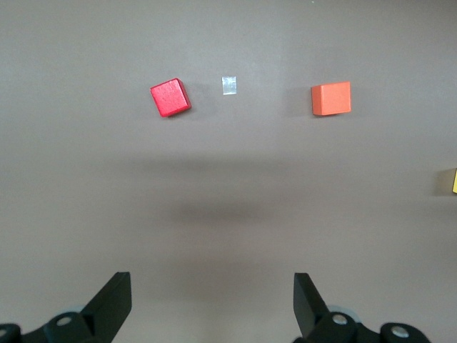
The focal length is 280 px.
estimated depth of the red block @ (168, 94): 44.6 cm
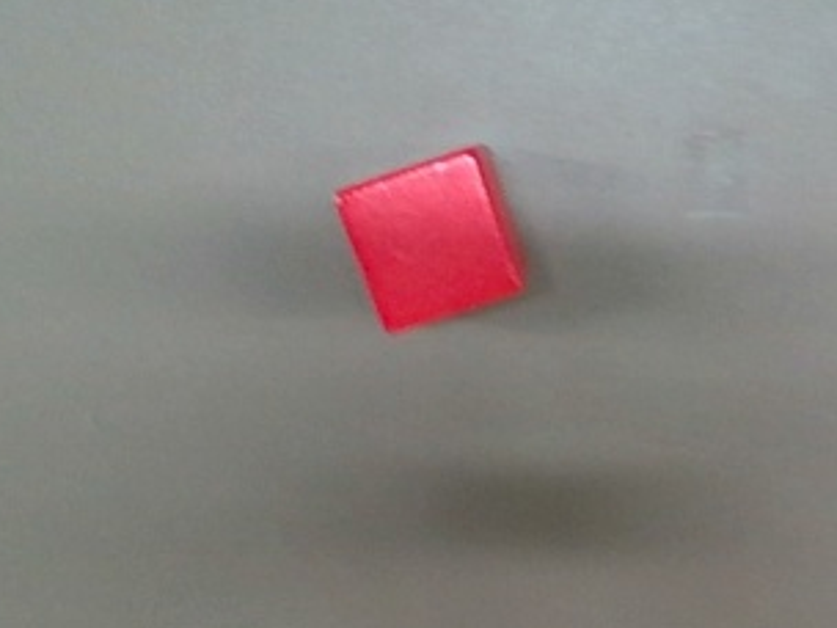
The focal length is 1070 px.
estimated depth of the red block @ (428, 227): 34.8 cm
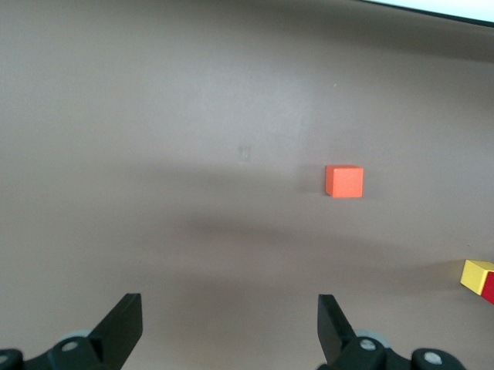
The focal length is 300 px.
estimated depth of the red block @ (343, 177): 49.7 cm
